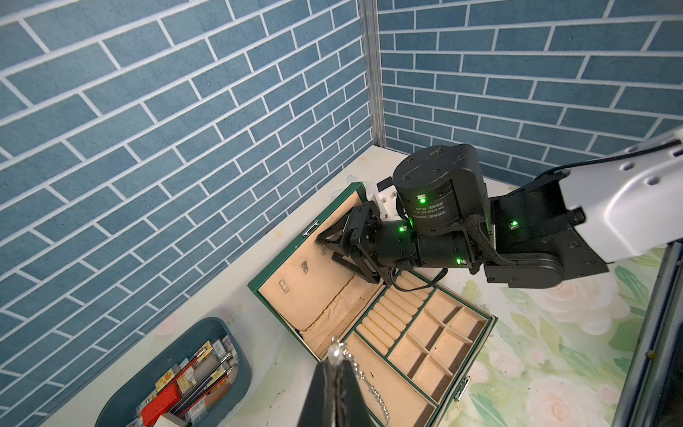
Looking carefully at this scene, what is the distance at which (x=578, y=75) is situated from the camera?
43.4 centimetres

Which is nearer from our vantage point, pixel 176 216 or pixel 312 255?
pixel 312 255

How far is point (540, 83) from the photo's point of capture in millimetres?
476

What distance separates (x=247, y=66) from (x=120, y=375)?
0.675m

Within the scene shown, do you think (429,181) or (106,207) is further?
(106,207)

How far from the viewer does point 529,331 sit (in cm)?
39.1

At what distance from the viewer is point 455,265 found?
234 mm

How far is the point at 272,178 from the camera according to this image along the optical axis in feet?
2.137

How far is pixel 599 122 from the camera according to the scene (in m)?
0.451

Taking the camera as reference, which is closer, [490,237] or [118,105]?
[490,237]

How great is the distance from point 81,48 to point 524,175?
887 mm

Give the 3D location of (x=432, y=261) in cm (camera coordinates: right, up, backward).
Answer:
(10.0, -3.2, -24.3)

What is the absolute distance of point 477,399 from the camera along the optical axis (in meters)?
0.353

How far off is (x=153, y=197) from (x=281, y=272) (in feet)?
1.110

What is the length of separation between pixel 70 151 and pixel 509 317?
0.756 metres

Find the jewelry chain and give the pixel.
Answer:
[372, 388]

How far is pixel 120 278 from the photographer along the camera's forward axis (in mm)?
487

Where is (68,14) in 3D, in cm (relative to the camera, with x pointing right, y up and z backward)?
(-35.5, 27.1, -32.1)
